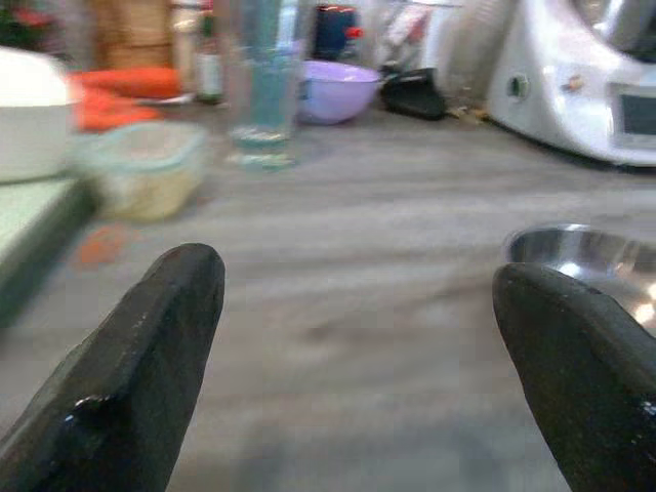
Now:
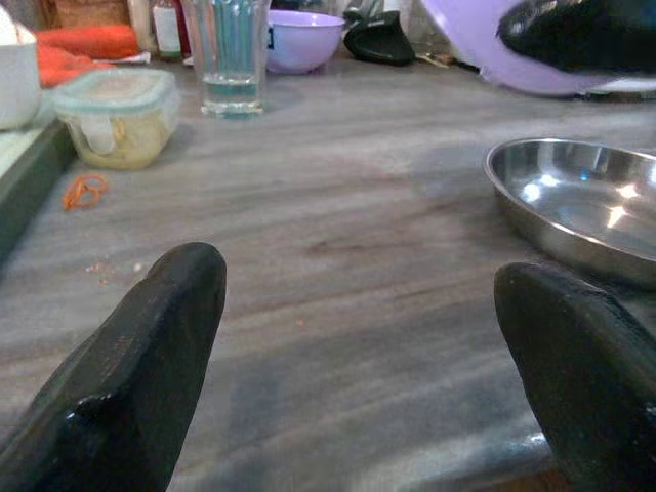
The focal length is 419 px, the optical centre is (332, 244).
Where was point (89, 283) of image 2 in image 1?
hidden
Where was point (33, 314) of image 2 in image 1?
[27, 384]
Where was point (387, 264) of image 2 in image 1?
[386, 359]
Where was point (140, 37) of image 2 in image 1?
[184, 79]
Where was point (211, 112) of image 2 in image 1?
[239, 162]
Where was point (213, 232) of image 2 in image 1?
hidden
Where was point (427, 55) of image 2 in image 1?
[462, 109]
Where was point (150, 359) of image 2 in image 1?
on the gripper
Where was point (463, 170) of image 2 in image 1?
[480, 249]
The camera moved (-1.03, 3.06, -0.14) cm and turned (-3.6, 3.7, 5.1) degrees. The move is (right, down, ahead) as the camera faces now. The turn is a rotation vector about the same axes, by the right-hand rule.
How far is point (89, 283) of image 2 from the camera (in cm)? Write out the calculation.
Match in image 1: hidden, so can't triangulate
Depth ≈ 18.5 cm
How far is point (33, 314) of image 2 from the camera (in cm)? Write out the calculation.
Match in image 1: (27, 384)
Lens distortion: small
Corrected for the turn = (27, 384) rotated by (3.6, -3.7, -5.1) degrees = (4, 390)
Shift in y = 390 - 314 = 76 px
Pixels from centre = 390 - 244 = 146 px
Depth = (focal length * move down - pixels from centre * move ahead) / shift = (419 * 3.06 - 146 * (-0.14)) / 76 = (1282.14 - (-20.44)) / 76 = 1302.58 / 76 = 17.1 cm
